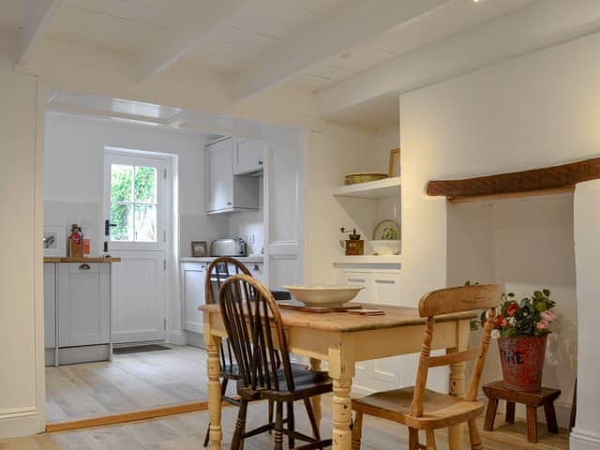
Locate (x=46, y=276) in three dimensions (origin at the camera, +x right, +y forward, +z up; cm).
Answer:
(-218, 500, -44)

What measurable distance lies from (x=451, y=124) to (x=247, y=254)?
3278 mm

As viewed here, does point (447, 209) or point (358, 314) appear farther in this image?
point (447, 209)

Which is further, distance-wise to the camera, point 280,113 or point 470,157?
point 280,113

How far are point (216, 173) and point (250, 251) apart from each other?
3.15ft

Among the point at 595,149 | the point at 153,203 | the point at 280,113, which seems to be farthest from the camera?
the point at 153,203

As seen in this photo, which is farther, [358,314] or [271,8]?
[271,8]

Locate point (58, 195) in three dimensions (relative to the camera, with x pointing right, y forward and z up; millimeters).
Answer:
(-2349, 5668, 287)

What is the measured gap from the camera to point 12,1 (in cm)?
302

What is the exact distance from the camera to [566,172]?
287 centimetres

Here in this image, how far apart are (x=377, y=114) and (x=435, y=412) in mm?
2796

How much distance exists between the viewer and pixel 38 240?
339 centimetres

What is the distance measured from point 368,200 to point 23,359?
277 centimetres

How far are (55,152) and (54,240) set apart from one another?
86 centimetres

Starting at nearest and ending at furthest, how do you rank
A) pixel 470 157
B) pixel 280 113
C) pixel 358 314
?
pixel 358 314
pixel 470 157
pixel 280 113

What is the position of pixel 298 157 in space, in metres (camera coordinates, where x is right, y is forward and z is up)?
(-0.01, 4.59, 0.53)

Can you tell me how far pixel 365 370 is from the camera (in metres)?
4.23

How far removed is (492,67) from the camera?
3.29 metres

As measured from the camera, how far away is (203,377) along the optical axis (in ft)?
15.3

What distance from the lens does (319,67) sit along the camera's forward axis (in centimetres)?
398

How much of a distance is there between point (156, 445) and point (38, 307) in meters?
1.07

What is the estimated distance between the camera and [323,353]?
2.14m

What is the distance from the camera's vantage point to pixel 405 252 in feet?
12.6
